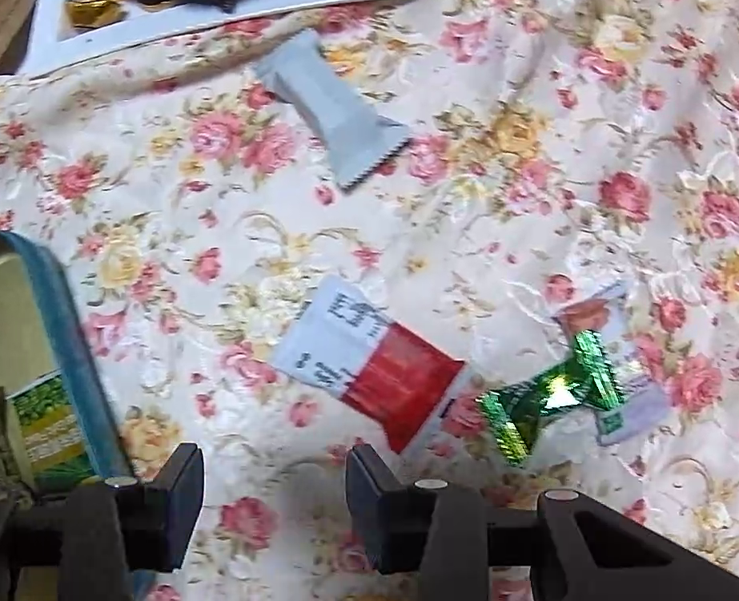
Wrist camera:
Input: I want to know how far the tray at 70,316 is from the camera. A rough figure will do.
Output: 26 centimeters.
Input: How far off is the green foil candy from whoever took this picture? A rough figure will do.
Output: 23 centimeters.
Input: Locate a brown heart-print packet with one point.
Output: No brown heart-print packet in view.
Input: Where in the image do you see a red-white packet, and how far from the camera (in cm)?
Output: 371,364, 24 centimeters
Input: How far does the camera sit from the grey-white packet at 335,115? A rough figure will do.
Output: 26 centimeters.
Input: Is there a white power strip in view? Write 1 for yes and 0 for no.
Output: 0
